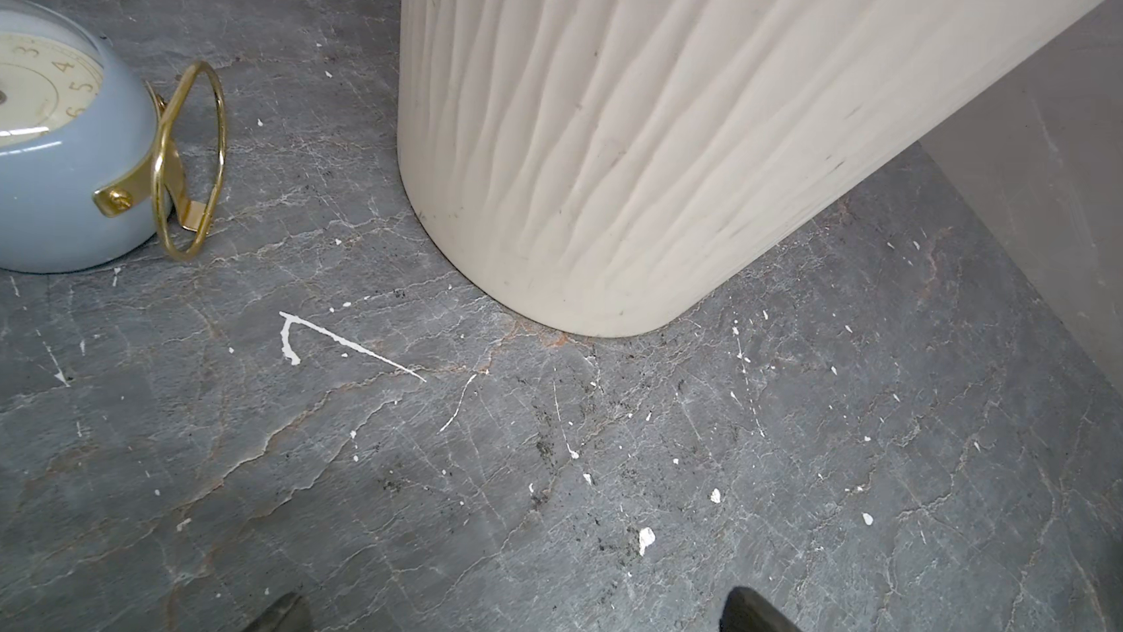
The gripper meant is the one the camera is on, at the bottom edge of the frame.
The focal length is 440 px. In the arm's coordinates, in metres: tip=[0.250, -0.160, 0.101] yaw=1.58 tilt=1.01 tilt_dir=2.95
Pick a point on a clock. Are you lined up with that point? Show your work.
Clock: pixel (34, 162)
Going straight down, the gripper lands at: (441, 631)
Error right in the picture ≈ -0.150 m
Error up in the picture ≈ 0.121 m
Picture right, in the arm's axes = (cos(yaw), sin(yaw)) = (cos(1.58), sin(1.58)) = (-0.009, 1.000)
Picture up, in the arm's axes = (-sin(yaw), cos(yaw)) = (-1.000, -0.009)
Move = error right × picture right + error up × picture up = -0.150 × (-0.009, 1.000) + 0.121 × (-1.000, -0.009) = (-0.120, -0.151) m
New position = tip + move = (0.250, -0.160) + (-0.120, -0.151) = (0.130, -0.311) m
Distance to move = √((-0.120)² + (-0.151)²) = 0.193 m
Lined up (within 0.02 m)? 0.193 ≥ 0.02, so no
